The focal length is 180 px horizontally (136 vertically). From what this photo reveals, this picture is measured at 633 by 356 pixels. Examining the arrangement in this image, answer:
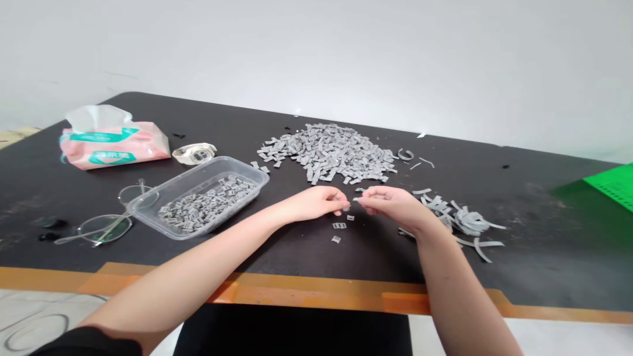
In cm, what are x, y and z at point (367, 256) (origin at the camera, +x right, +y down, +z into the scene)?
(8.7, 17.5, 29.5)

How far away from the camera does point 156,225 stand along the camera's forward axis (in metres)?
0.236

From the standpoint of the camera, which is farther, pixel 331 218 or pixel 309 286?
pixel 331 218

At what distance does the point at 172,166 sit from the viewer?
38.0 centimetres

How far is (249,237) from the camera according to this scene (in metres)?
0.221

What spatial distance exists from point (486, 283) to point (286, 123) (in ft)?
2.060

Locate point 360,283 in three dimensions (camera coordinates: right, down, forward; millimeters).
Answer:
(65, 208, 258)

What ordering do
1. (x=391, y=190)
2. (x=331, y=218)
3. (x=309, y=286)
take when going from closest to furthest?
(x=309, y=286) → (x=391, y=190) → (x=331, y=218)

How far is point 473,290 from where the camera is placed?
0.696ft

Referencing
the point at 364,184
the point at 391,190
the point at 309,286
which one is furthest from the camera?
the point at 364,184

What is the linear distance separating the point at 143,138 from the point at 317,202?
36.1 centimetres

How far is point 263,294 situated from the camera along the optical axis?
0.234 m

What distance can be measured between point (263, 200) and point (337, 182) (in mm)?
163

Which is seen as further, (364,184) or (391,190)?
(364,184)

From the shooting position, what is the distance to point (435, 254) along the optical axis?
0.762 feet

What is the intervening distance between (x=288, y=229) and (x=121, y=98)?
23.32 inches

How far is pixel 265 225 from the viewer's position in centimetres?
23.0

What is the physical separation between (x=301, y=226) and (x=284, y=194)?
0.304 feet

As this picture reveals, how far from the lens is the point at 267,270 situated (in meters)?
0.256

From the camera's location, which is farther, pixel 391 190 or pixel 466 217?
pixel 466 217

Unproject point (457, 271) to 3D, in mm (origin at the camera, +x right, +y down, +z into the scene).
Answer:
(179, 157, 218)

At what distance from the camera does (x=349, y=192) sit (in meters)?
0.385

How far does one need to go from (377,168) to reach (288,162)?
0.214 meters
